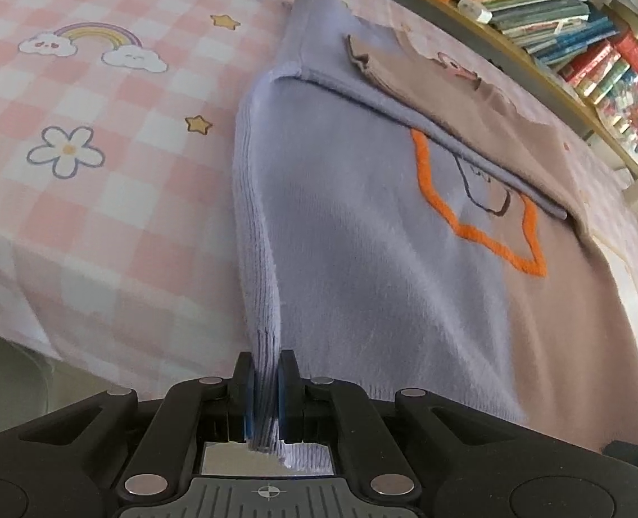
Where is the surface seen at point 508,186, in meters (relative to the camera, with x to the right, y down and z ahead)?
(0.168, -0.062, 0.339)

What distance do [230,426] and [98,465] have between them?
0.035 metres

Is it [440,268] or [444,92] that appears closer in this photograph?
[440,268]

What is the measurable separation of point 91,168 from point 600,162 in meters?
0.824

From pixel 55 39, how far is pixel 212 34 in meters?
0.118

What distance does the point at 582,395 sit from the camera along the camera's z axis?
0.243 metres

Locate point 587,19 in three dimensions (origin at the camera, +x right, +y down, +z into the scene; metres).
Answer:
(0.516, -0.438, 0.569)

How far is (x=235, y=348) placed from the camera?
168 millimetres

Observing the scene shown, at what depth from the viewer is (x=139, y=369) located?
0.537 ft

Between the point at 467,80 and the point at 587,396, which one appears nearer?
the point at 587,396

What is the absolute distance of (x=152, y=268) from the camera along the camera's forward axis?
0.545 feet

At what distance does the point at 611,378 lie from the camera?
0.261 m

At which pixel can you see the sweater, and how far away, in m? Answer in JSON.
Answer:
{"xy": [382, 267], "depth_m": 0.197}

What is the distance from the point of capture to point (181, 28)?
267mm

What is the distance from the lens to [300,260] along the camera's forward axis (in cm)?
18.6

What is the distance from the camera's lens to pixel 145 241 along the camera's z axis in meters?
0.170

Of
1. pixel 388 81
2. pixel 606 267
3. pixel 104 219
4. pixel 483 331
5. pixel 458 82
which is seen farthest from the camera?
pixel 458 82

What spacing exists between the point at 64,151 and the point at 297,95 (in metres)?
0.148

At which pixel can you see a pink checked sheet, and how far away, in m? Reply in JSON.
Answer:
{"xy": [45, 109], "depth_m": 0.178}
